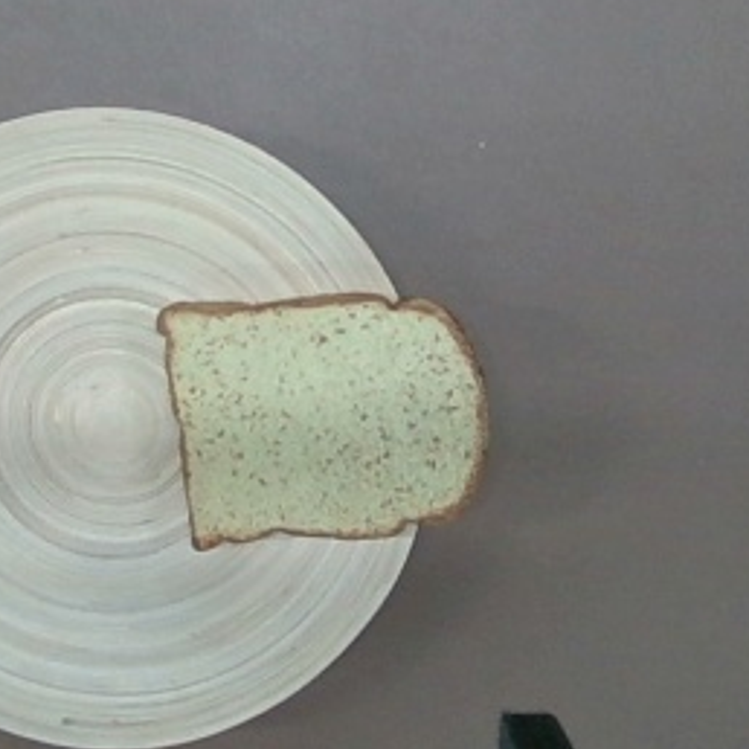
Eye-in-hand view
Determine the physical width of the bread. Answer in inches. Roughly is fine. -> 5 inches, roughly.
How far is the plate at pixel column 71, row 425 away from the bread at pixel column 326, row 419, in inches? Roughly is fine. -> About 5 inches, straight-line.
